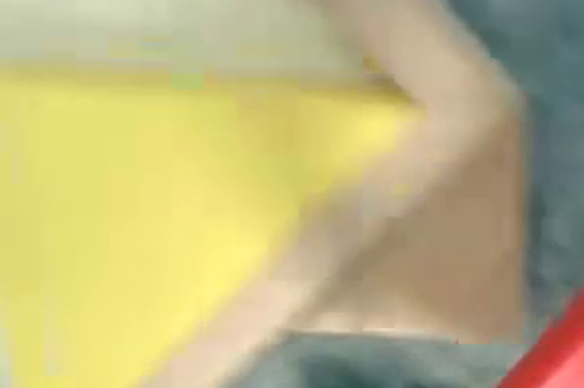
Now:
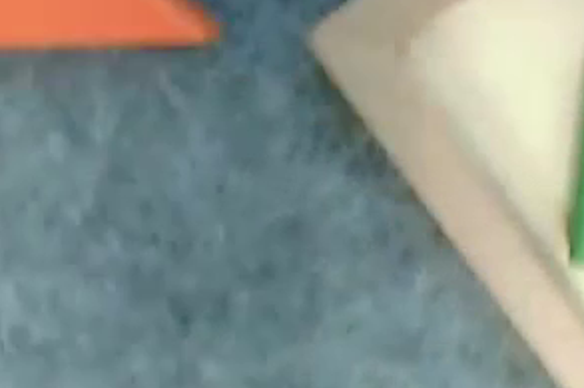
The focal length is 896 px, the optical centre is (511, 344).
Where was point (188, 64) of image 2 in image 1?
out of view
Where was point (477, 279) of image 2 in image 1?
out of view
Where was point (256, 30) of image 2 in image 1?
out of view
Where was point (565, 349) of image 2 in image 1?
out of view
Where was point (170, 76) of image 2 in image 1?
out of view
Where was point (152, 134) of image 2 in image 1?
out of view
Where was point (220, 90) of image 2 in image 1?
out of view
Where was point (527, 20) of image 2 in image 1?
out of view
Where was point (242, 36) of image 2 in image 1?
out of view
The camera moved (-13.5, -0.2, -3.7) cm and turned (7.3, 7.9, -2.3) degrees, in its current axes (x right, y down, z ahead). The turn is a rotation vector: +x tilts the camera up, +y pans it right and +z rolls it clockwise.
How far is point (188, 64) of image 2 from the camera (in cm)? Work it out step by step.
Same point in image 1: out of view, so can't triangulate
Depth by eye ≈ 15.0 cm
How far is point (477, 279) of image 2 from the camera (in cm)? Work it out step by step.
Same point in image 1: out of view, so can't triangulate
Depth by eye ≈ 16.6 cm
